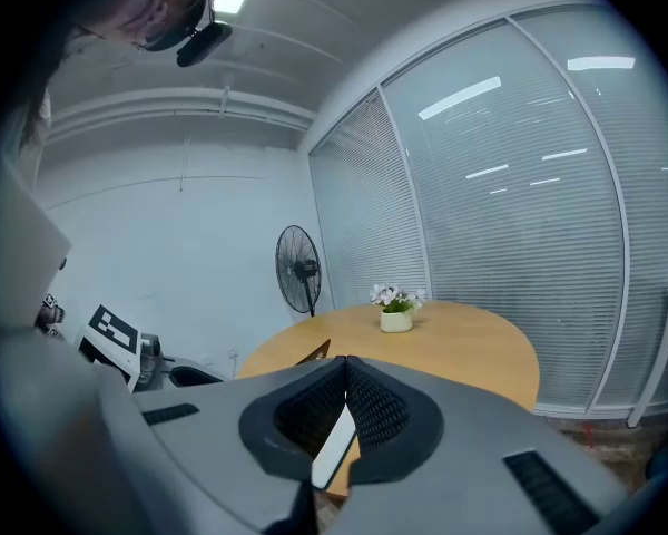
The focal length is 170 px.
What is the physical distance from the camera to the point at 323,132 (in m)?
1.499

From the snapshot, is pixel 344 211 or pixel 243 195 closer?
pixel 344 211

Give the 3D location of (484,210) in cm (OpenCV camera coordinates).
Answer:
(75.9, -30.2, 64.4)

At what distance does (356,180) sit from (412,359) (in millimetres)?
1341

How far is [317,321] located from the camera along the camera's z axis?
0.890 m

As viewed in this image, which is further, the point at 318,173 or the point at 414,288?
the point at 318,173

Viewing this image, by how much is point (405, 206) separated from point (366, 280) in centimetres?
65.9

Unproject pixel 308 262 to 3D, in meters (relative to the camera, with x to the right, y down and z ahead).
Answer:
(-0.227, -0.046, 1.515)

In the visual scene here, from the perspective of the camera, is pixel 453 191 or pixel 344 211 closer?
pixel 453 191

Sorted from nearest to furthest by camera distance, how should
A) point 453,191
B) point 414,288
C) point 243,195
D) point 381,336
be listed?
point 381,336, point 453,191, point 414,288, point 243,195

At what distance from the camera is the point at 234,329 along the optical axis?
4.792 ft

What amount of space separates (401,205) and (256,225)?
1.404 meters

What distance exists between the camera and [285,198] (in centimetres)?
185.0

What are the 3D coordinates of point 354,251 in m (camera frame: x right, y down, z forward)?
(0.179, -0.141, 1.448)

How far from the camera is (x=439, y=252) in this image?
0.881 m

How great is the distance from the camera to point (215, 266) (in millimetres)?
1431

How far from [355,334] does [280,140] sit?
2.425 m

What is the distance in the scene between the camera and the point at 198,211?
1.373m

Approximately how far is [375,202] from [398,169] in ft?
0.928

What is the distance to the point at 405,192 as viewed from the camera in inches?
38.89

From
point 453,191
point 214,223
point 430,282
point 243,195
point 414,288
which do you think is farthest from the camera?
point 243,195

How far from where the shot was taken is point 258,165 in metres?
1.716

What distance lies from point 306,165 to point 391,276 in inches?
64.13
